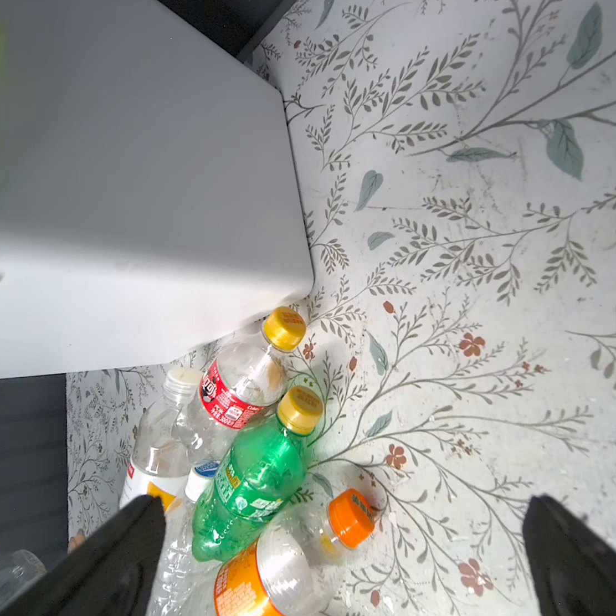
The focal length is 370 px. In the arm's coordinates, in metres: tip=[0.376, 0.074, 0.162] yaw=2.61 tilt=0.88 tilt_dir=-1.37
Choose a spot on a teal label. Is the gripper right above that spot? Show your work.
Teal label: at (236, 493)
Going straight down, the gripper lands at: (509, 430)
Error right in the image ≈ -0.175 m
Error up in the image ≈ -0.052 m
Image right, in the arm's axes = (cos(yaw), sin(yaw)) = (cos(2.61), sin(2.61)) = (-0.862, 0.507)
Image up, in the arm's axes = (-sin(yaw), cos(yaw)) = (-0.507, -0.862)
Move = error right · image right + error up · image up = -0.175 · (-0.862, 0.507) + (-0.052) · (-0.507, -0.862) = (0.177, -0.044) m
Target = tip + move = (0.376, 0.074) + (0.177, -0.044) = (0.553, 0.030) m
Length of the move = √(0.177² + (-0.044)²) = 0.182 m
Lined up (within 0.02 m)? 0.182 ≥ 0.02, so no
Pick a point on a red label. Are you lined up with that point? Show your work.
Red label: at (225, 407)
Going straight down, the gripper lands at: (509, 430)
Error right in the image ≈ -0.195 m
Error up in the image ≈ 0.002 m
Image right, in the arm's axes = (cos(yaw), sin(yaw)) = (cos(2.61), sin(2.61)) = (-0.862, 0.507)
Image up, in the arm's axes = (-sin(yaw), cos(yaw)) = (-0.507, -0.862)
Move = error right · image right + error up · image up = -0.195 · (-0.862, 0.507) + 0.002 · (-0.507, -0.862) = (0.167, -0.101) m
Target = tip + move = (0.376, 0.074) + (0.167, -0.101) = (0.543, -0.027) m
Length of the move = √(0.167² + (-0.101)²) = 0.195 m
Lined up (within 0.02 m)? 0.195 ≥ 0.02, so no
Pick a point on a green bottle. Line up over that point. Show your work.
Green bottle: at (262, 470)
Going straight down, the gripper lands at: (509, 430)
Error right in the image ≈ -0.155 m
Error up in the image ≈ -0.036 m
Image right, in the arm's axes = (cos(yaw), sin(yaw)) = (cos(2.61), sin(2.61)) = (-0.862, 0.507)
Image up, in the arm's axes = (-sin(yaw), cos(yaw)) = (-0.507, -0.862)
Move = error right · image right + error up · image up = -0.155 · (-0.862, 0.507) + (-0.036) · (-0.507, -0.862) = (0.152, -0.048) m
Target = tip + move = (0.376, 0.074) + (0.152, -0.048) = (0.528, 0.026) m
Length of the move = √(0.152² + (-0.048)²) = 0.159 m
Already lined up (within 0.02 m)? 0.159 ≥ 0.02, so no
